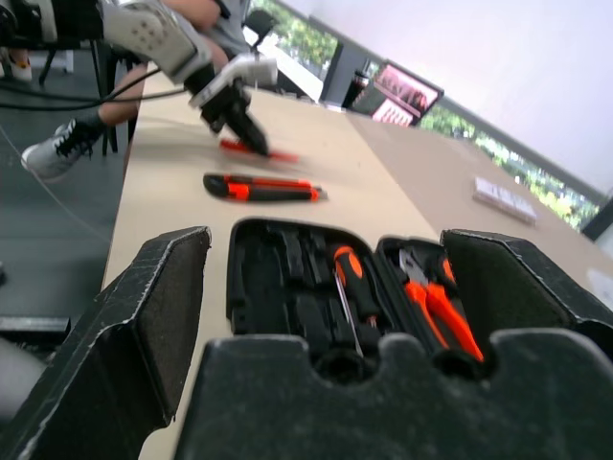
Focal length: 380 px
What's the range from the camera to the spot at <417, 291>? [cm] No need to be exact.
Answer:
It's 34cm away.
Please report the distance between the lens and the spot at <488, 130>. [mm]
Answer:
Somewhere near 991mm.
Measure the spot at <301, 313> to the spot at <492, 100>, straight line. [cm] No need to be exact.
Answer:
Somewhere around 96cm.
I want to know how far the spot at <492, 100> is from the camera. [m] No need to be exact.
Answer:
It's about 0.99m away.
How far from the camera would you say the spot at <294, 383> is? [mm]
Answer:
I'd estimate 46mm.
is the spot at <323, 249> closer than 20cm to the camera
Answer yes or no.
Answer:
No.
